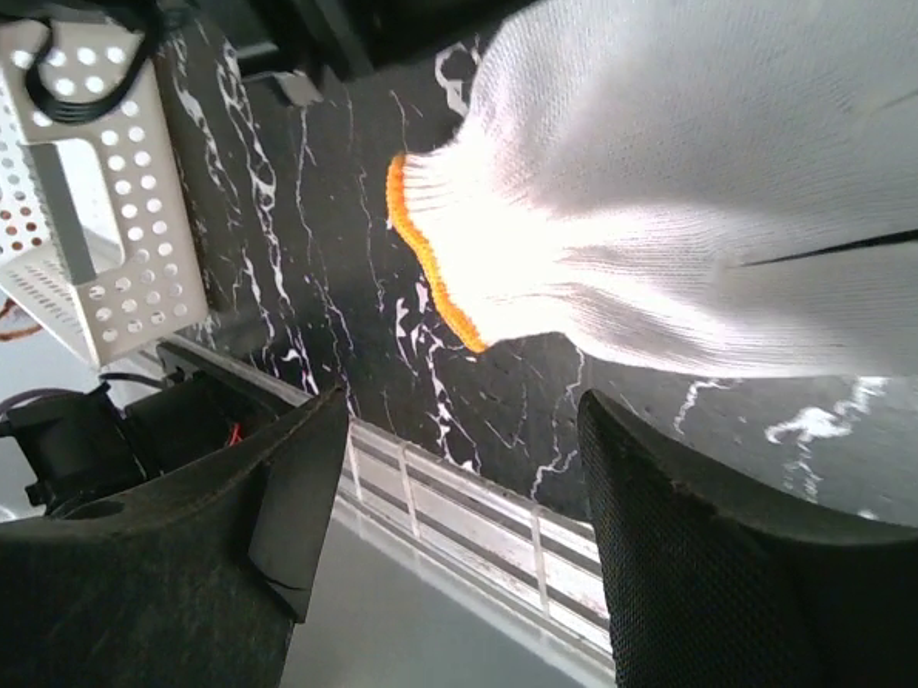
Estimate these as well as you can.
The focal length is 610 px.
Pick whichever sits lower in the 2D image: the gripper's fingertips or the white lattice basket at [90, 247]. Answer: the gripper's fingertips
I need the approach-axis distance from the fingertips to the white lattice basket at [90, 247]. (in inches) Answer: 7.2 inches
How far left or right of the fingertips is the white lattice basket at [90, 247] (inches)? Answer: 8.9 inches to the left
